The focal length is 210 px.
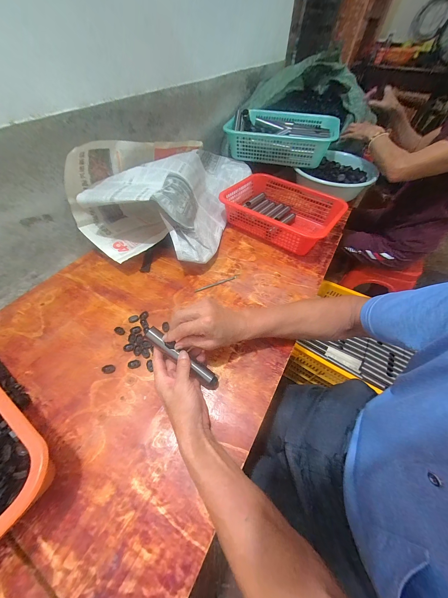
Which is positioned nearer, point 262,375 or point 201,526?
point 201,526

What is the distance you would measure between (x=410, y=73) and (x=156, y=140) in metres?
1.08

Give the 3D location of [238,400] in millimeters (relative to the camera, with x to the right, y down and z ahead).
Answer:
(26, 179, 373)

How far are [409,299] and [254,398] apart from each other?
0.934ft

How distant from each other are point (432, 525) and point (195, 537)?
256 mm

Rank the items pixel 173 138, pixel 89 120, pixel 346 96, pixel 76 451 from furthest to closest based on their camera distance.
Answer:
pixel 346 96
pixel 173 138
pixel 89 120
pixel 76 451

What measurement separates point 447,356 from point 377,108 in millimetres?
883

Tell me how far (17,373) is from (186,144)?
78.0cm

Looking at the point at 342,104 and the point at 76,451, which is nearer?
the point at 76,451

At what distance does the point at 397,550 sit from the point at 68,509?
1.265 feet

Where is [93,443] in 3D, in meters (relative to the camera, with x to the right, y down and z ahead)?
(-0.204, 0.225, 0.329)

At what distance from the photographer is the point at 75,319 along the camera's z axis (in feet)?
1.53

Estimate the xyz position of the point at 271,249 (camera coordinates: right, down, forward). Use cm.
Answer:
(14.4, -14.9, 63.7)

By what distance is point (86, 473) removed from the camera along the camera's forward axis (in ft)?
1.01

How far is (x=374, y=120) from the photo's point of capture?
73.0cm

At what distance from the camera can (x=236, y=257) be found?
61.0 centimetres

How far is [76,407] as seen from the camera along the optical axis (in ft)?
1.18

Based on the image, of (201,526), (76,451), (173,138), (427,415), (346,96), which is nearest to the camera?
(427,415)

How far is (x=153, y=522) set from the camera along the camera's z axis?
27.7cm

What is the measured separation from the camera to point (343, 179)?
70.9 centimetres

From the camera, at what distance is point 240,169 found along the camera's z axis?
76.1 centimetres

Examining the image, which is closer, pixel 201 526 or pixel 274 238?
pixel 201 526

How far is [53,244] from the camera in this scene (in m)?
0.51
